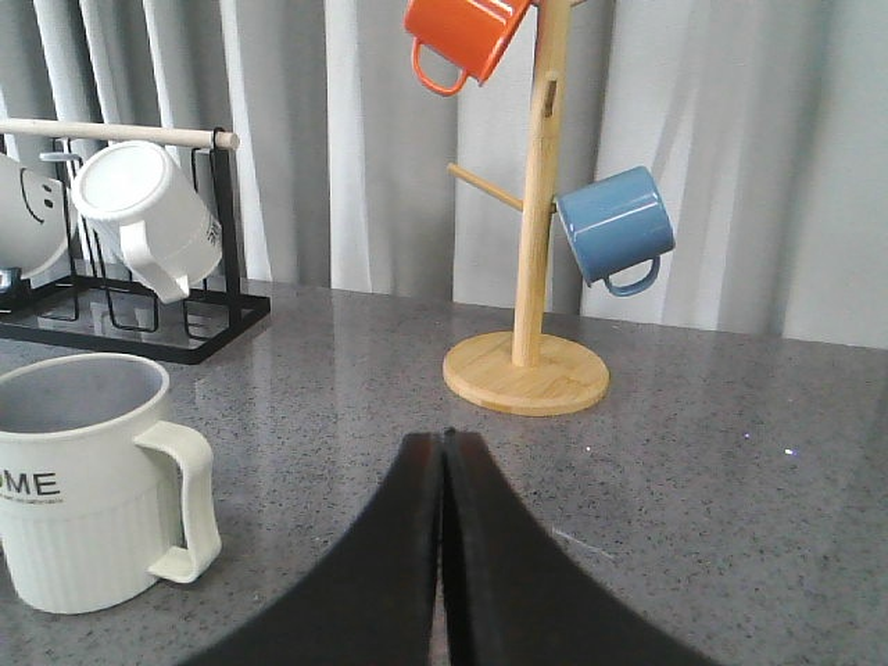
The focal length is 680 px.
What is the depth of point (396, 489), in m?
0.097
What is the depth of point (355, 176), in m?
0.685
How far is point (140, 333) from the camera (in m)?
0.609
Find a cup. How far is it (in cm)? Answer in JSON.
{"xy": [88, 479], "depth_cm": 29.3}
